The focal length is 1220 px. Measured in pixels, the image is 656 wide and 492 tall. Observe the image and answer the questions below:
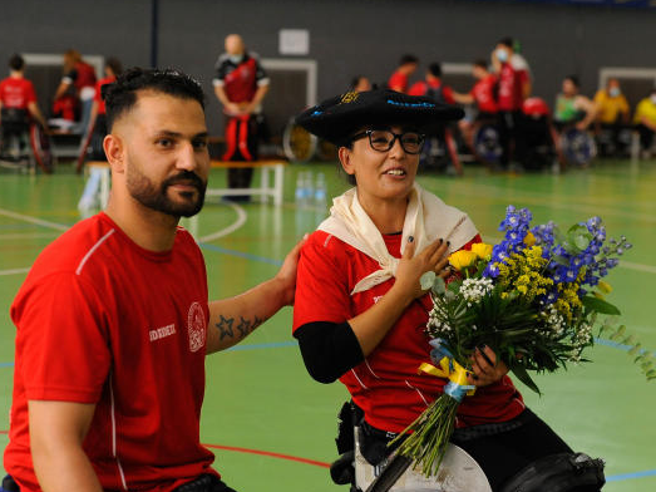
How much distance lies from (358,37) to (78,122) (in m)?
6.15

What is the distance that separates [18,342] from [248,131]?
1251cm

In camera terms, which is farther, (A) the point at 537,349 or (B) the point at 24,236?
(B) the point at 24,236

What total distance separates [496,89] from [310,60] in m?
4.79

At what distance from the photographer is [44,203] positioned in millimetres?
14220

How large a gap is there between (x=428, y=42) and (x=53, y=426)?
22830 mm

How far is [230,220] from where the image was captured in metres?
13.0

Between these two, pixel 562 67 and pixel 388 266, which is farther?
pixel 562 67

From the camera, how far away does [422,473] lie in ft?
9.89

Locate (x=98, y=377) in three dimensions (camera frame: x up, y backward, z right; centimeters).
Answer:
(-25, -231, -43)

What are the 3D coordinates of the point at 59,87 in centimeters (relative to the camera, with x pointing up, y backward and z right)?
(267, -2061, -451)

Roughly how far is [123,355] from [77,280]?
19 centimetres

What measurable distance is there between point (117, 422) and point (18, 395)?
205 mm

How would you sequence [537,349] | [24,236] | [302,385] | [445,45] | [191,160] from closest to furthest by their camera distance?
[191,160] < [537,349] < [302,385] < [24,236] < [445,45]

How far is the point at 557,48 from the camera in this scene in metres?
25.9

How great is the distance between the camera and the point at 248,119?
14.7 m

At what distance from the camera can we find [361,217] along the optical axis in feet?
10.7

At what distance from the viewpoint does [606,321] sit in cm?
298

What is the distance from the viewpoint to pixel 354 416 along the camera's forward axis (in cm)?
331

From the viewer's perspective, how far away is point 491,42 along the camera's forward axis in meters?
25.1

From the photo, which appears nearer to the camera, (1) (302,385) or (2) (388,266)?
(2) (388,266)

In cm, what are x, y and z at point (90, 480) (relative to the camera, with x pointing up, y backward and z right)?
(-43, -224, -43)

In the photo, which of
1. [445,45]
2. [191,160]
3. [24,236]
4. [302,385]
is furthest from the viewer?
[445,45]
